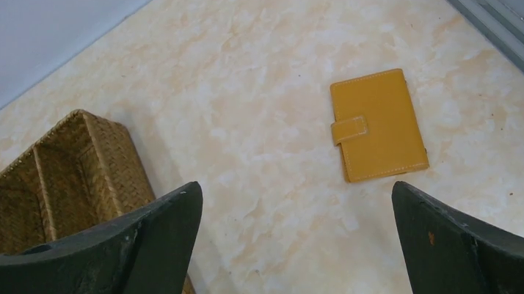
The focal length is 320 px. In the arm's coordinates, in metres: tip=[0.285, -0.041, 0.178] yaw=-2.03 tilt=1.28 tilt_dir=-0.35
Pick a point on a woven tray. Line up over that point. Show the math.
Woven tray: pixel (75, 182)
Going straight down, the gripper lands at: (361, 230)
Error right in the picture ≈ -0.352 m
Error up in the picture ≈ 0.068 m
Picture right, in the arm's axes = (cos(yaw), sin(yaw)) = (cos(-2.03), sin(-2.03)) = (-0.443, -0.896)
Picture up, in the arm's axes = (-sin(yaw), cos(yaw)) = (0.896, -0.443)
Move = error right × picture right + error up × picture up = -0.352 × (-0.443, -0.896) + 0.068 × (0.896, -0.443) = (0.217, 0.285) m
Target = tip + move = (0.285, -0.041) + (0.217, 0.285) = (0.502, 0.244) m
Distance to move = √(0.217² + 0.285²) = 0.358 m
Lined up already (within 0.02 m)? 0.358 ≥ 0.02, so no
